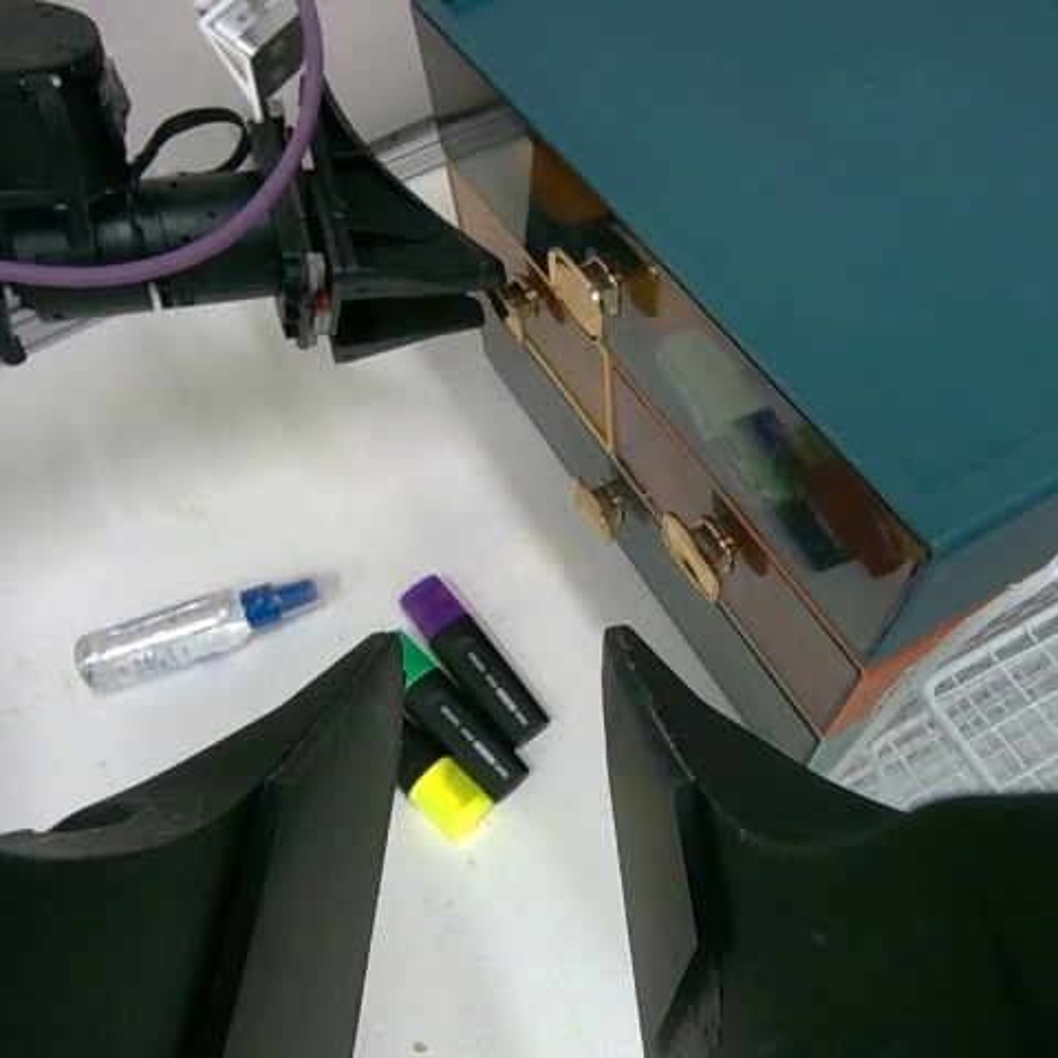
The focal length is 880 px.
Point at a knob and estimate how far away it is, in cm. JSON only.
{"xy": [589, 287], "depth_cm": 31.3}
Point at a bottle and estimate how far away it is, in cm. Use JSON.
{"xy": [199, 629], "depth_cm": 46.6}
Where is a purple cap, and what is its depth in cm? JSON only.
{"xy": [428, 600], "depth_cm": 46.6}
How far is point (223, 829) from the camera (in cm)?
6.9
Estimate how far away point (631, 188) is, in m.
0.29
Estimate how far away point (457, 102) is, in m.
0.39
